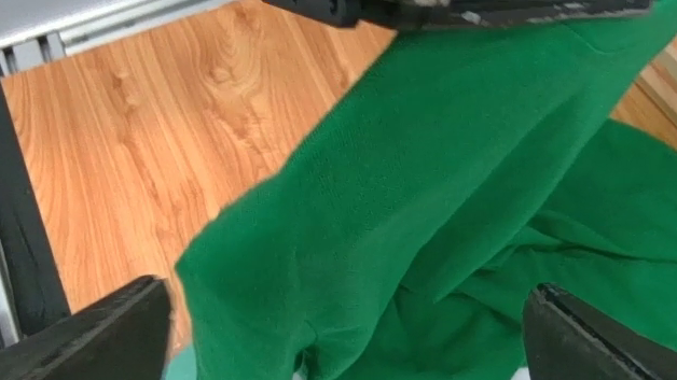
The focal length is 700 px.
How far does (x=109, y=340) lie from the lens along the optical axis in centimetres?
11.2

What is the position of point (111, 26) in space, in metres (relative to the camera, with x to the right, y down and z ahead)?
(-0.197, -0.142, 0.612)

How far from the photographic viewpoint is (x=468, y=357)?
17.74 inches

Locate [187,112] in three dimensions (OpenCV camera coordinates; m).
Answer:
(-0.121, -0.062, 0.563)

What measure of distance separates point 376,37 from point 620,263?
10.67 inches

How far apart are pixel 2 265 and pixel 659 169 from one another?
1.647 ft

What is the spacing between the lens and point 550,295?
131 millimetres

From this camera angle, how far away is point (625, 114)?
1.873ft

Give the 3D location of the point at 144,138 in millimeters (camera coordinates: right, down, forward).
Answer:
(-153, -41, 553)

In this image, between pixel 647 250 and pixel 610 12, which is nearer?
pixel 610 12

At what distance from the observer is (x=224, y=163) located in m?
0.55

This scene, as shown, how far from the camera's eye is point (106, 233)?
1.704 feet

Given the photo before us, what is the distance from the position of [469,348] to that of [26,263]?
0.33 metres

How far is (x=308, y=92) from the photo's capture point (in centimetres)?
57.4

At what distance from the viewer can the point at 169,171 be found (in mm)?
542

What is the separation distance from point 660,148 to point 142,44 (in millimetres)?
429

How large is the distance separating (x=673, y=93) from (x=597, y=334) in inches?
20.30

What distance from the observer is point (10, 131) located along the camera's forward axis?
1.840ft

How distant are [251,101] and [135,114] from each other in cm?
9.3
